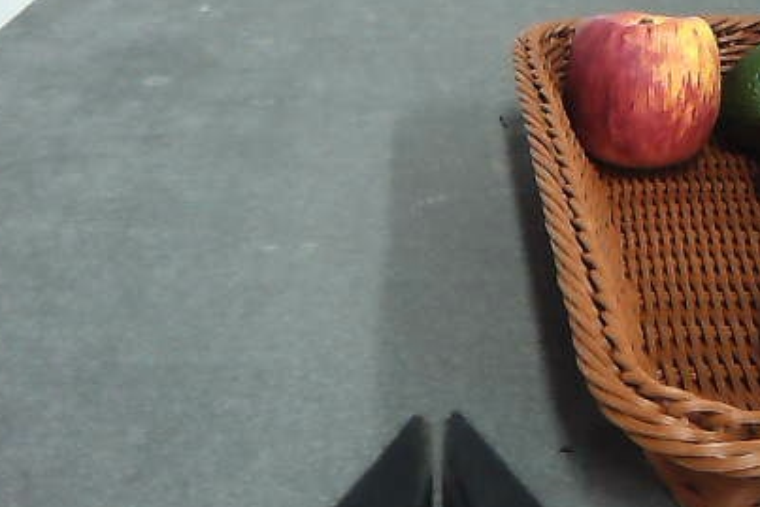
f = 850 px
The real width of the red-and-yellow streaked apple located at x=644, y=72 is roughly 2.7 in.
